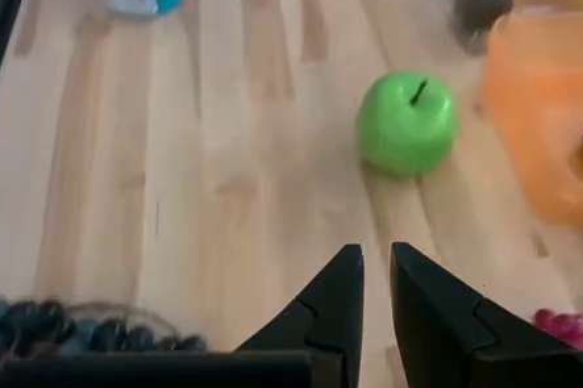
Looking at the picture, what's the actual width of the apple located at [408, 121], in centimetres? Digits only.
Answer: 7
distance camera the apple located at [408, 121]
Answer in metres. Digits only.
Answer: 0.31
